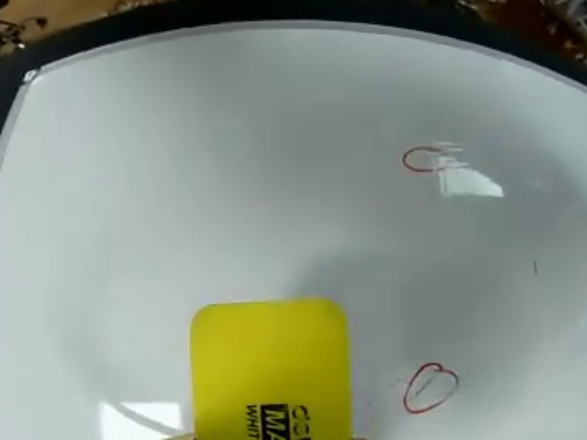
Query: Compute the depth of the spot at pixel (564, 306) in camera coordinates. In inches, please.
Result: 7.9 in
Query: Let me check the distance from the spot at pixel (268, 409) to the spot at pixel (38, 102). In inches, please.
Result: 13.6 in
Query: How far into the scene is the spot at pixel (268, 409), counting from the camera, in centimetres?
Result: 8.4 cm
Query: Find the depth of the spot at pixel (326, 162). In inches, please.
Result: 9.1 in
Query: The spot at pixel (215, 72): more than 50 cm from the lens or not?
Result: no
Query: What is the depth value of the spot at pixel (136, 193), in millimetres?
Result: 219 mm
